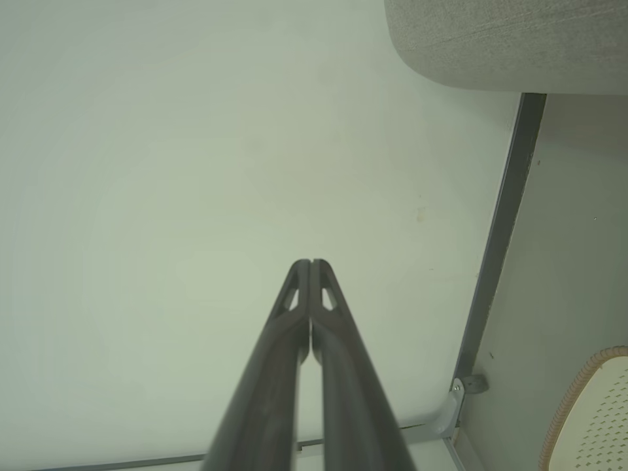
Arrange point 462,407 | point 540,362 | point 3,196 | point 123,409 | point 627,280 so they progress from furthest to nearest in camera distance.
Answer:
1. point 462,407
2. point 123,409
3. point 540,362
4. point 3,196
5. point 627,280

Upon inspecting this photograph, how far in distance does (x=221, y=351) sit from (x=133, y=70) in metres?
0.553

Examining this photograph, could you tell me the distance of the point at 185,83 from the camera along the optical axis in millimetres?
490

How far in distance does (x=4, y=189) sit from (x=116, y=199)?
166 millimetres

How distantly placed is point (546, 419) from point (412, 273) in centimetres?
39.2

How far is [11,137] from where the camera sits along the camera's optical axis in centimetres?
48.4

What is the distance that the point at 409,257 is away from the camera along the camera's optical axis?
26.39 inches

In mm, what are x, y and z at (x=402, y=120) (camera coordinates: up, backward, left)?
(194, -553, -148)

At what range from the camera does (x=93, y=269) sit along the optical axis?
59.0 centimetres

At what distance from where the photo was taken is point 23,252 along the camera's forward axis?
55.7 cm

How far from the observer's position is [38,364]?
65.6 cm

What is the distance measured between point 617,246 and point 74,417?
3.767 ft

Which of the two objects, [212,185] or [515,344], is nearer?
[212,185]

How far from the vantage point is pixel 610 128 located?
0.462m

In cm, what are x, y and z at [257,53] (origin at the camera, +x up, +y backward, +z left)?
(26.3, -48.6, 8.3)

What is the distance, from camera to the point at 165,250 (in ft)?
1.960

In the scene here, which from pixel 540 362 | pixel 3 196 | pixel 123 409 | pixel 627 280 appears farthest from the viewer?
pixel 123 409

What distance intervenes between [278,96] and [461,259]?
1.618ft

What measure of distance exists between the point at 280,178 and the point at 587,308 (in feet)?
1.847

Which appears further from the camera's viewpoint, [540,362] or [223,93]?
[540,362]

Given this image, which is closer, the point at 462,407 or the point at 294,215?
the point at 294,215

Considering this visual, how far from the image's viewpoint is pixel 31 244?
554mm

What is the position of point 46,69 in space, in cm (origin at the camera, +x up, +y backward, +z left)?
(23.2, -45.7, 37.3)
